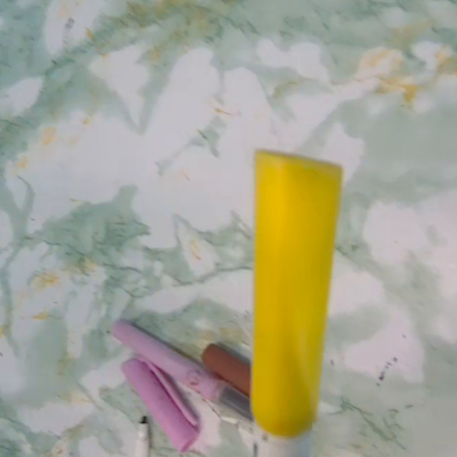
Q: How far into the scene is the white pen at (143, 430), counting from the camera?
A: about 26.9 cm
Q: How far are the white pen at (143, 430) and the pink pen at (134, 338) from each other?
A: about 4.9 cm
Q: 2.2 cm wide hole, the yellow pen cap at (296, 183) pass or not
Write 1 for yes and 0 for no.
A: 1
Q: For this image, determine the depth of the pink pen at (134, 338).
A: about 27.1 cm
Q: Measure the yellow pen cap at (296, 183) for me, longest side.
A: about 4.0 cm
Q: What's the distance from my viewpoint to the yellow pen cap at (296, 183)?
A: about 6.3 cm
